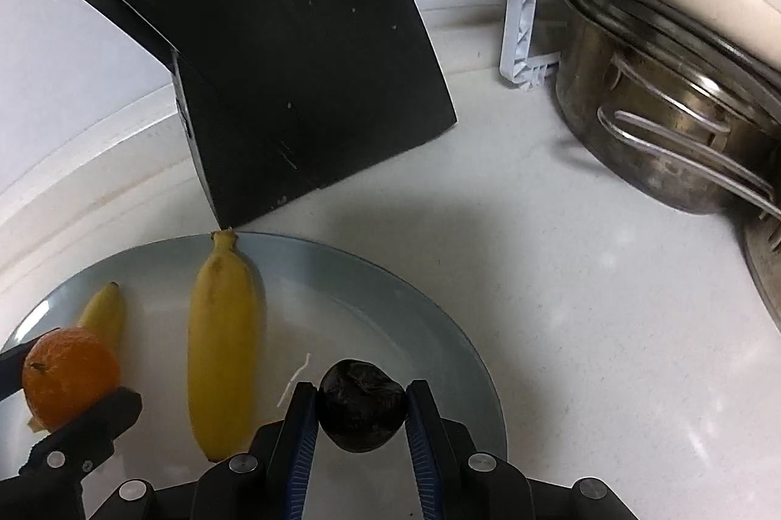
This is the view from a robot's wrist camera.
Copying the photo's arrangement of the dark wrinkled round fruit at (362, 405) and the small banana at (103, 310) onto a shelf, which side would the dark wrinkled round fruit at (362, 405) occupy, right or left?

Right

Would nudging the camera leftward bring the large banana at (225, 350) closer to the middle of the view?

Yes

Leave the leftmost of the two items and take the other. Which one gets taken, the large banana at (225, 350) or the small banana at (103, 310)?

The large banana

